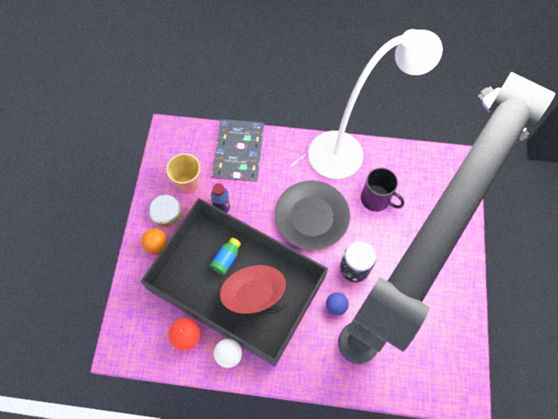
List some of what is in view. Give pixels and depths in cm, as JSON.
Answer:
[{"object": "book", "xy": [238, 150], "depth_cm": 155.2}, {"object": "plate", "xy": [312, 214], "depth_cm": 148.6}, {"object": "bottle", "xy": [226, 256], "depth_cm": 139.0}, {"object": "can", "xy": [165, 210], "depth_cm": 145.1}]

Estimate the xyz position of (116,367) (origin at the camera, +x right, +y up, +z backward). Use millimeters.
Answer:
(-393, -382, -1320)

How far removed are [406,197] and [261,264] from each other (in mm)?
438

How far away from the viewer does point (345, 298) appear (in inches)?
53.03

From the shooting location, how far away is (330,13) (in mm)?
2577

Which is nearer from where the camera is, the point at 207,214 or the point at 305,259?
the point at 305,259

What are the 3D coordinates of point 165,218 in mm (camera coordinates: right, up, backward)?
(-299, -23, -1442)

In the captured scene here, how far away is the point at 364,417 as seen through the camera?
1.865 metres

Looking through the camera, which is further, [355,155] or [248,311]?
[355,155]

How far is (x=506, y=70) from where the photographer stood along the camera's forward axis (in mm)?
2457

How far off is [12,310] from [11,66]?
3.715ft

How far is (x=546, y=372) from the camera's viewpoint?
1937mm

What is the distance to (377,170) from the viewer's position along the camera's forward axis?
1.440 metres

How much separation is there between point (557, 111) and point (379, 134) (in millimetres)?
657

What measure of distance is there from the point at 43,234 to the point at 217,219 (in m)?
0.986

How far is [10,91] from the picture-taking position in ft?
7.806

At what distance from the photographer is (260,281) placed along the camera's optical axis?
1398 millimetres
